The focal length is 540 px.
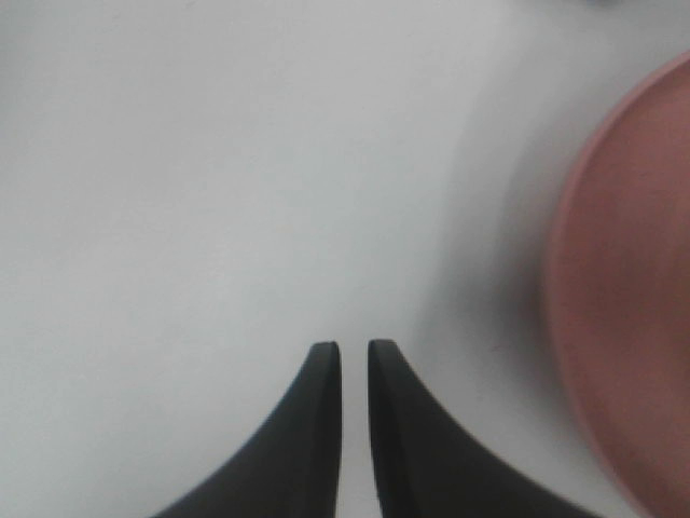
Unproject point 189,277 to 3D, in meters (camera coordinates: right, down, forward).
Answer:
(-0.067, 0.016, 0.230)

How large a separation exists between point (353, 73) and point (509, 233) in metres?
0.096

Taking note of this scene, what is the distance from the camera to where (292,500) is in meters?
0.063

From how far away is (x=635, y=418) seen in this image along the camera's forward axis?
21.5cm

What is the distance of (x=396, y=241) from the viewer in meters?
0.228

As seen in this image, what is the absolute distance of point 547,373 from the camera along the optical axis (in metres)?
0.222

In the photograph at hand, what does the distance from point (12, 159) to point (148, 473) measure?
0.480ft

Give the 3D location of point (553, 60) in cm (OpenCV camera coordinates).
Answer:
(8.9, -7.7, 23.2)

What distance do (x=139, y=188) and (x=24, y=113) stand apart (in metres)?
0.061

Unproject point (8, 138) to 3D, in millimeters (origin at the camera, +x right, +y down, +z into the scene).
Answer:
(-147, -44, 237)

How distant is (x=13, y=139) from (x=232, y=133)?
0.313 ft

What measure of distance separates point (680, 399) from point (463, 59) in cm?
16.4

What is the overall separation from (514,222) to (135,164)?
16.4cm

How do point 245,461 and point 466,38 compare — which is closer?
point 245,461

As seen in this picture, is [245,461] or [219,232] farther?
[219,232]

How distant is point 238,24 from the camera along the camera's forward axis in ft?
0.779

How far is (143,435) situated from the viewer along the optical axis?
8.94 inches

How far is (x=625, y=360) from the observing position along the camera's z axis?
8.51 inches

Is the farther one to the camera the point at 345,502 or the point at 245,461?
the point at 345,502

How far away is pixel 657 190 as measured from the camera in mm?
221

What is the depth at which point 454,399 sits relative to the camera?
0.731 ft
